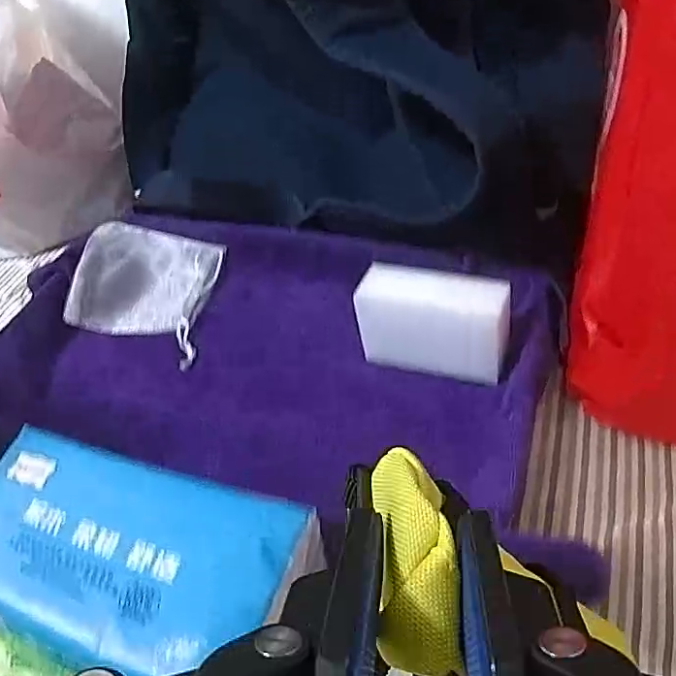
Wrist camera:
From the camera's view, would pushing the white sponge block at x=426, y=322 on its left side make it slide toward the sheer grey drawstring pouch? no
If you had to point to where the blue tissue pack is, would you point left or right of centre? left
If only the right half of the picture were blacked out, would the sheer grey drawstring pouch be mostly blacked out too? no
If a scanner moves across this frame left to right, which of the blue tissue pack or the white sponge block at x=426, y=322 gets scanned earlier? the blue tissue pack
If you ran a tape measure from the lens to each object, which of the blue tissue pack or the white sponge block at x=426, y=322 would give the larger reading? the white sponge block
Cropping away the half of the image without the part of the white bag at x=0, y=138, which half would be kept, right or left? left
